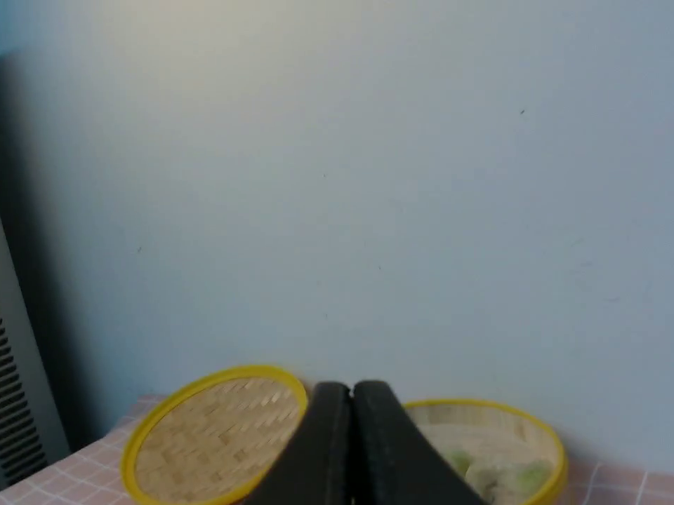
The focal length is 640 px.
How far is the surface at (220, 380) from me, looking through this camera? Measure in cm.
96 cm.
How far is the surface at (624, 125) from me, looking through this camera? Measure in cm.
60 cm.
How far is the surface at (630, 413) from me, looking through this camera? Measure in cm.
66 cm.
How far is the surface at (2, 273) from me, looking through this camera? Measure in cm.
116 cm.
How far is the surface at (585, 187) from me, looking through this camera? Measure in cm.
63 cm.
